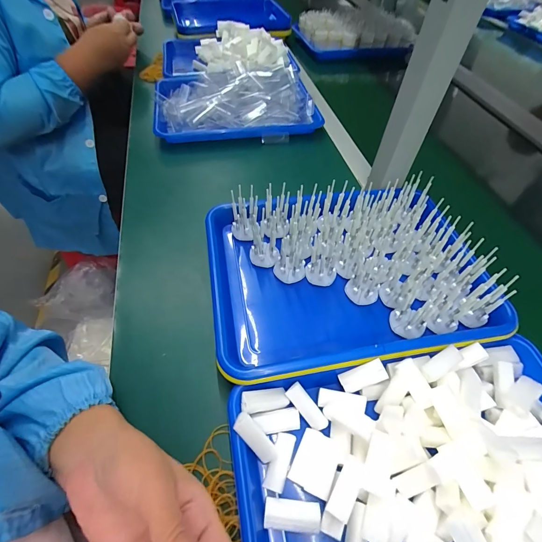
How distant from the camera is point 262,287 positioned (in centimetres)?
39.2

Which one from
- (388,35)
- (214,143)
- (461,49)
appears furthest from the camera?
(388,35)

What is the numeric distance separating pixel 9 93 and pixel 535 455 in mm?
1068

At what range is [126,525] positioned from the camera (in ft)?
0.688

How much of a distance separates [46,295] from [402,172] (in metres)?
1.198

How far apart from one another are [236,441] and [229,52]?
0.803 meters

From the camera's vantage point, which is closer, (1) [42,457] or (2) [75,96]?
(1) [42,457]

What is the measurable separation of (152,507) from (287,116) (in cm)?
62.9

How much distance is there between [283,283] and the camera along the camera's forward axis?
391 millimetres

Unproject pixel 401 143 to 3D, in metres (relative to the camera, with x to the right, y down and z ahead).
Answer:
(0.180, -0.176, 0.429)

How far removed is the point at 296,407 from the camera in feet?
0.980

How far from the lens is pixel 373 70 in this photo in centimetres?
92.9

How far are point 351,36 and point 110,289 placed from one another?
1089 millimetres

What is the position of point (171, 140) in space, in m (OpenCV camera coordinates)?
(-0.193, -0.252, 0.598)

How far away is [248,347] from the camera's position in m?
0.336

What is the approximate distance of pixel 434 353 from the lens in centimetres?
31.8

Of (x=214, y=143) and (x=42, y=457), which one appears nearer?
(x=42, y=457)

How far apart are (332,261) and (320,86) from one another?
2.681ft

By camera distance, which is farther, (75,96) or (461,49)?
(75,96)

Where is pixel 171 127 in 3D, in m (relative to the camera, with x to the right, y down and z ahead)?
(-0.202, -0.290, 0.628)

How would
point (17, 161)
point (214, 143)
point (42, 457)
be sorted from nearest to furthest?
point (42, 457)
point (214, 143)
point (17, 161)

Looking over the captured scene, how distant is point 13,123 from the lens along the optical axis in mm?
721

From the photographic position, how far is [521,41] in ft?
3.772
